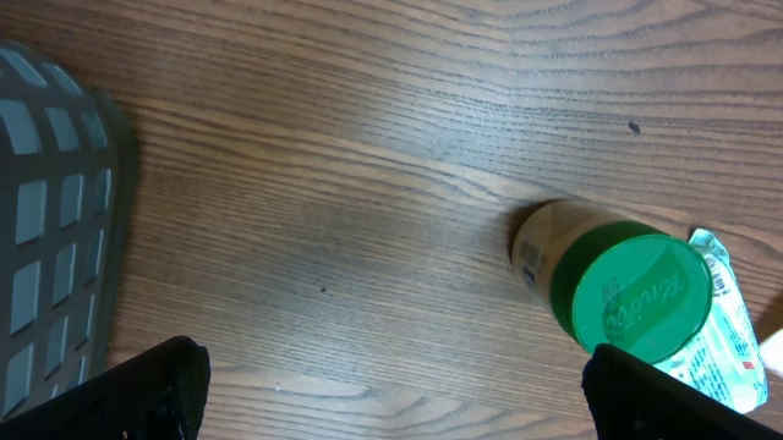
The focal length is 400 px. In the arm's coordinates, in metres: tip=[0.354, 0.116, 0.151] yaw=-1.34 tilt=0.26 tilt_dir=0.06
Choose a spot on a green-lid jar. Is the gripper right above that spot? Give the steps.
Green-lid jar: pixel (618, 276)
Where the gripper would land: (380, 223)
Gap right in the image ≈ 0.104 m
Gap up in the image ≈ -0.006 m
Image right, in the arm's axes = (cos(yaw), sin(yaw)) = (cos(-1.34), sin(-1.34)) = (0.229, -0.973)
Image up, in the arm's axes = (-sin(yaw), cos(yaw)) = (0.973, 0.229)
Move = gap right * image right + gap up * image up = 0.104 * (0.229, -0.973) + (-0.006) * (0.973, 0.229) = (0.018, -0.103) m
Target = tip + move = (0.354, 0.116) + (0.018, -0.103) = (0.372, 0.013) m
Length of the move = sqrt(0.018^2 + (-0.103)^2) = 0.105 m
Lined up (within 0.02 m)? 0.105 >= 0.02, so no
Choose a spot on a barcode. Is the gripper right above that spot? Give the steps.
Barcode: pixel (529, 251)
Where the gripper would land: (380, 223)
Gap right in the image ≈ 0.085 m
Gap up in the image ≈ -0.010 m
Image right, in the arm's axes = (cos(yaw), sin(yaw)) = (cos(-1.34), sin(-1.34)) = (0.229, -0.973)
Image up, in the arm's axes = (-sin(yaw), cos(yaw)) = (0.973, 0.229)
Move = gap right * image right + gap up * image up = 0.085 * (0.229, -0.973) + (-0.010) * (0.973, 0.229) = (0.010, -0.085) m
Target = tip + move = (0.354, 0.116) + (0.010, -0.085) = (0.364, 0.031) m
Length of the move = sqrt(0.010^2 + (-0.085)^2) = 0.086 m
Lined up (within 0.02 m)? 0.086 >= 0.02, so no
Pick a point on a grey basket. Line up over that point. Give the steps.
Grey basket: pixel (66, 141)
Where the gripper would land: (380, 223)
Gap right in the image ≈ -0.127 m
Gap up in the image ≈ 0.049 m
Image right, in the arm's axes = (cos(yaw), sin(yaw)) = (cos(-1.34), sin(-1.34)) = (0.229, -0.973)
Image up, in the arm's axes = (-sin(yaw), cos(yaw)) = (0.973, 0.229)
Move = gap right * image right + gap up * image up = -0.127 * (0.229, -0.973) + 0.049 * (0.973, 0.229) = (0.019, 0.135) m
Target = tip + move = (0.354, 0.116) + (0.019, 0.135) = (0.373, 0.251) m
Length of the move = sqrt(0.019^2 + 0.135^2) = 0.136 m
Lined up to begin with (within 0.02 m)? 0.136 >= 0.02, so no
